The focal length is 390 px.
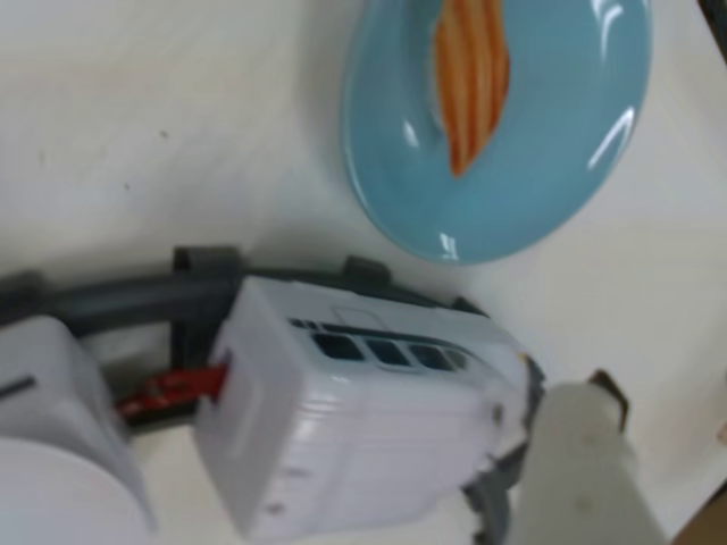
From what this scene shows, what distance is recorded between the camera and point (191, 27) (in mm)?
95

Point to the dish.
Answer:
[535,193]

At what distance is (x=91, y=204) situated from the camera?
0.105 m

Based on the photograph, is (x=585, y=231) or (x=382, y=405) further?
(x=585, y=231)

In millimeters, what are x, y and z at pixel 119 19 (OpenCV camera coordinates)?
(-49, -65, 92)

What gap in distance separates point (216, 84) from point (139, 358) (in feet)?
0.262

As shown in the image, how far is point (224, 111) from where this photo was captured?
0.104 meters

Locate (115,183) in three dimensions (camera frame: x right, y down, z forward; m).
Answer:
(-0.057, -0.030, 0.105)

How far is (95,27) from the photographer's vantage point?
0.091 m

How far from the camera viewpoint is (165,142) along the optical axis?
0.103 meters

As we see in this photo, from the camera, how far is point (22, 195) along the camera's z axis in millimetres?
101

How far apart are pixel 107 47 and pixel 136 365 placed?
8.4 cm

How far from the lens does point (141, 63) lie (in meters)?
0.096

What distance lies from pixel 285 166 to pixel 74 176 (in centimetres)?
5.4

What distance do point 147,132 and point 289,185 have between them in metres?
0.038

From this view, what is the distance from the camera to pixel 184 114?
102mm
